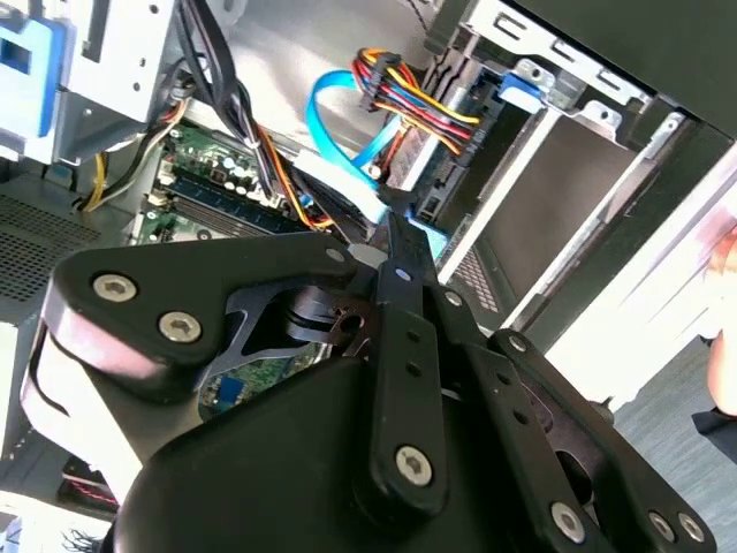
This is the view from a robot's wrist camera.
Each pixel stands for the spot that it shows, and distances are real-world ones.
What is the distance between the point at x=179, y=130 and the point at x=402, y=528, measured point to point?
approx 33.7 cm
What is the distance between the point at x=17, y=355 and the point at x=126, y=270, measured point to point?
approx 25.2 cm
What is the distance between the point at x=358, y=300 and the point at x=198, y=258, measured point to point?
approx 4.2 cm
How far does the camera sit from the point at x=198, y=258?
Around 8.8 cm.
